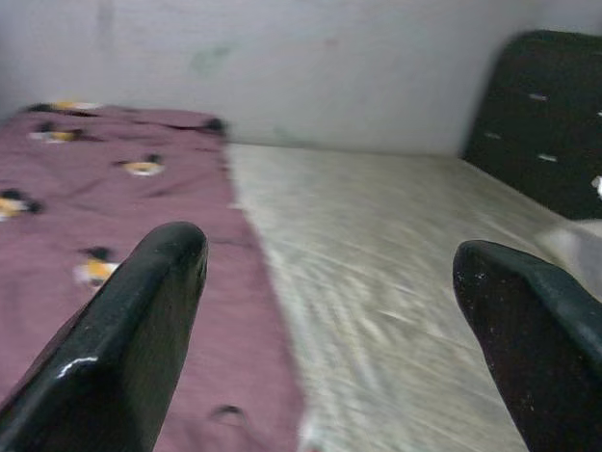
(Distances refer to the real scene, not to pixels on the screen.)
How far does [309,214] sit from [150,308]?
36.02 inches

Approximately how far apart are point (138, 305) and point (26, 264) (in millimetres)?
679

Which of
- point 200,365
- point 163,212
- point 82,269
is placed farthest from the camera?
point 163,212

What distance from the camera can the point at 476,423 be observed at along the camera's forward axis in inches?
20.63

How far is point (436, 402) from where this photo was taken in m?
0.55

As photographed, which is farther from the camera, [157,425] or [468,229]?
[468,229]

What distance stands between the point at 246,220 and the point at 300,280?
0.20m

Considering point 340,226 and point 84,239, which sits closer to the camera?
point 84,239

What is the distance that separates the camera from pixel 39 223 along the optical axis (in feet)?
2.35

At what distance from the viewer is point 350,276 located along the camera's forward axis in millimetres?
778

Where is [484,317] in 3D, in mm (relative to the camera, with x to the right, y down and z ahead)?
(41, 21, 88)

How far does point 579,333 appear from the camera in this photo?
0.06m

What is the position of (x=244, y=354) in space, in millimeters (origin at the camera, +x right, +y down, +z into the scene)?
(-76, 172, 527)

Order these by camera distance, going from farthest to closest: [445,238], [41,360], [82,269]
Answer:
[445,238] > [82,269] > [41,360]

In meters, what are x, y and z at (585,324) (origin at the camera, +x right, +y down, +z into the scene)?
(0.046, 0.016, 0.062)

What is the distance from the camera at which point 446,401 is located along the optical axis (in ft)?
1.80

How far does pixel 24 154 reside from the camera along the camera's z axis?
2.994ft

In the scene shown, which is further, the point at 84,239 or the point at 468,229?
the point at 468,229

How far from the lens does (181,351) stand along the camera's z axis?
86 millimetres

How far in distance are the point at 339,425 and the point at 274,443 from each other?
0.316 feet

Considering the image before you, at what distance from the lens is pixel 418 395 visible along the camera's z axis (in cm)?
55.0

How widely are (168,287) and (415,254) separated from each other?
2.870 ft

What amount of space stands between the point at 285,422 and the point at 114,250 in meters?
0.43
